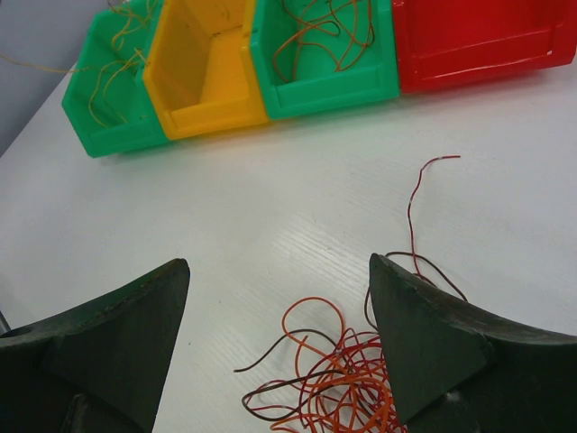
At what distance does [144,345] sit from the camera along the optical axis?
0.341ft

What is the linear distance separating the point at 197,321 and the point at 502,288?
0.804 feet

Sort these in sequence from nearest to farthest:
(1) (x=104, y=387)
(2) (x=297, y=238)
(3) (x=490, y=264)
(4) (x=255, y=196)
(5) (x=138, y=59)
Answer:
(1) (x=104, y=387)
(3) (x=490, y=264)
(2) (x=297, y=238)
(4) (x=255, y=196)
(5) (x=138, y=59)

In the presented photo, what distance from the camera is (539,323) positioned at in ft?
0.74

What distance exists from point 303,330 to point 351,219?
98 mm

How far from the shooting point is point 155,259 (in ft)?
1.20

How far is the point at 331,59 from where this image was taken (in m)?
0.37

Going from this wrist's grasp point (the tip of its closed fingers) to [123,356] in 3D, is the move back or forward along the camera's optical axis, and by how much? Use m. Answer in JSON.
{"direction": "back", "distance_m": 0.058}

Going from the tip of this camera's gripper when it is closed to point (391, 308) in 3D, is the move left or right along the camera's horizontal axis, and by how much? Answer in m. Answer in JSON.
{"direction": "right", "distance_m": 0.038}

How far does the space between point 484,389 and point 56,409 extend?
0.257 ft

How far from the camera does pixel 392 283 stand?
115mm

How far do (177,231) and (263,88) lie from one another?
0.17 meters

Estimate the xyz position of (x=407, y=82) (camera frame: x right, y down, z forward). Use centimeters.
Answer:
(9.5, -11.1, 28.9)

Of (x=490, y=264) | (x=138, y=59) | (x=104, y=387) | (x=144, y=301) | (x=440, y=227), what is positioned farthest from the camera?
(x=138, y=59)

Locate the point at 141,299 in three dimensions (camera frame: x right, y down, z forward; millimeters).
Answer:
(-43, 23, 102)

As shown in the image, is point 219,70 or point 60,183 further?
point 60,183

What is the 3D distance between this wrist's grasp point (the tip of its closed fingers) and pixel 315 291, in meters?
0.15

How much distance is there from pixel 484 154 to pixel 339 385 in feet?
0.68

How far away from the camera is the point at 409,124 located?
0.31 m

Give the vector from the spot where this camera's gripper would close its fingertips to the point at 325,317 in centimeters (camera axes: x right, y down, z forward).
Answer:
(3.3, 5.7, 12.9)

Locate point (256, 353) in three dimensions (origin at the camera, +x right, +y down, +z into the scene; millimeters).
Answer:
(-27, 109, 288)

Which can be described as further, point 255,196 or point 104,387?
point 255,196

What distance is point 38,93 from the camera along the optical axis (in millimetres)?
590

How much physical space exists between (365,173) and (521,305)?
0.498 ft

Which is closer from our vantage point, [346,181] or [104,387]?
[104,387]

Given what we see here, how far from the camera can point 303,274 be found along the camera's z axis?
11.75 inches

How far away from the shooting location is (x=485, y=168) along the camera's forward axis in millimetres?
274
